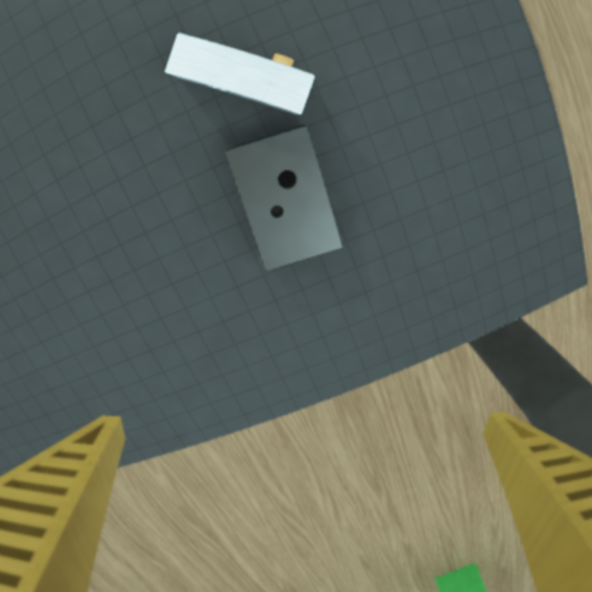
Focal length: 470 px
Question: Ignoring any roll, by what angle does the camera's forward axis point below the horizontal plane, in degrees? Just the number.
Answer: 67

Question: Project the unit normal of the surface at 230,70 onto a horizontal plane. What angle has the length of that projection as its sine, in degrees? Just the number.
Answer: 0

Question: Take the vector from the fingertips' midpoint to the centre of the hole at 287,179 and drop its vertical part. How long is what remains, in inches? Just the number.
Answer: 1

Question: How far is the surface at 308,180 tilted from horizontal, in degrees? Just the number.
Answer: 0

